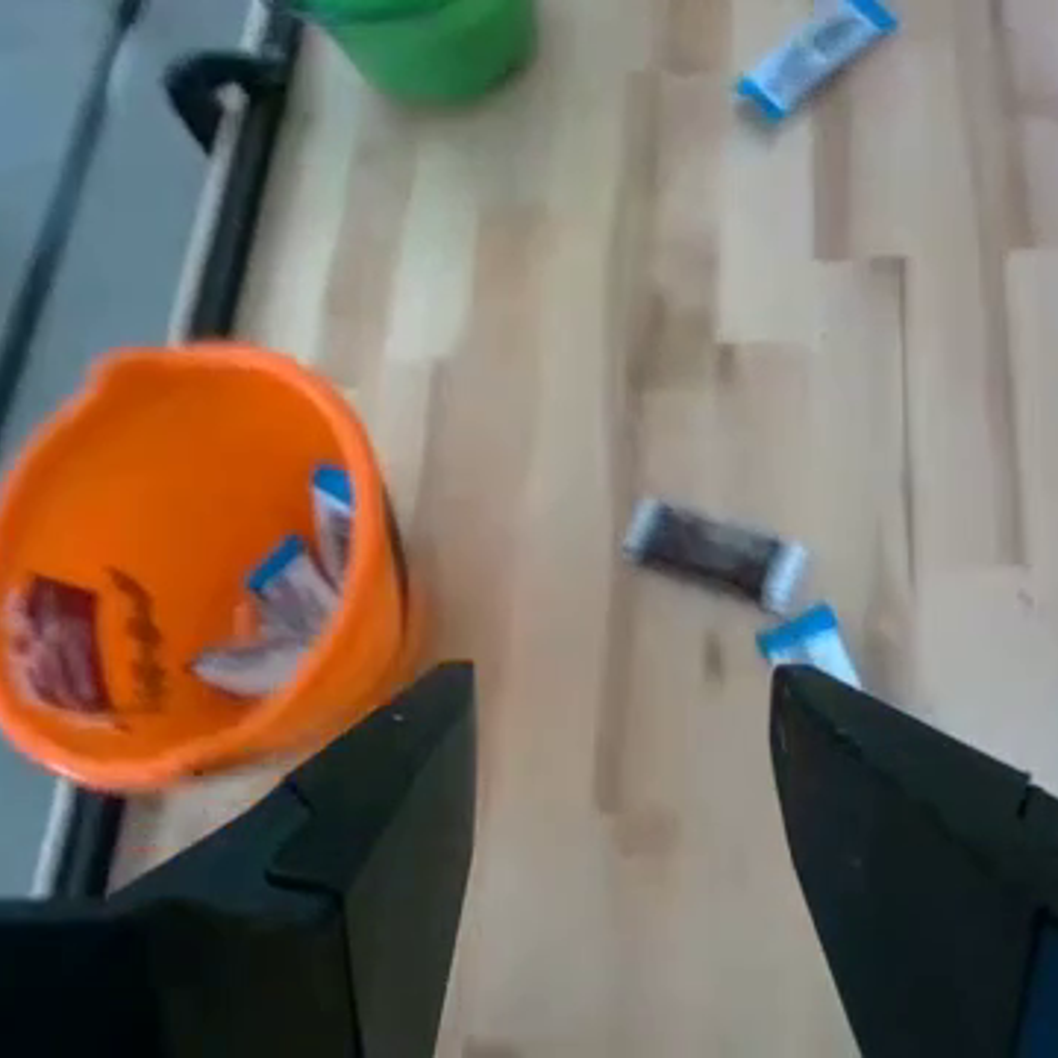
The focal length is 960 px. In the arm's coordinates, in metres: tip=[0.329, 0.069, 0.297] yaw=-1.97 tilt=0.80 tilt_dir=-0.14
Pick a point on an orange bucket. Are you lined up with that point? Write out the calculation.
Orange bucket: pixel (151, 498)
Spot straight below the gripper: (767, 882)
Gap right in the picture ≈ -0.245 m
Gap up in the picture ≈ 0.158 m
Picture right, in the arm's axes = (cos(yaw), sin(yaw)) = (cos(-1.97), sin(-1.97)) = (-0.389, -0.921)
Picture up, in the arm's axes = (-sin(yaw), cos(yaw)) = (0.921, -0.389)
Move = gap right × picture right + gap up × picture up = -0.245 × (-0.389, -0.921) + 0.158 × (0.921, -0.389) = (0.241, 0.164) m
Goal = tip + move = (0.329, 0.069) + (0.241, 0.164) = (0.570, 0.233) m
Length of the move = √(0.241² + 0.164²) = 0.292 m
Lined up (within 0.02 m)? 0.292 ≥ 0.02, so no
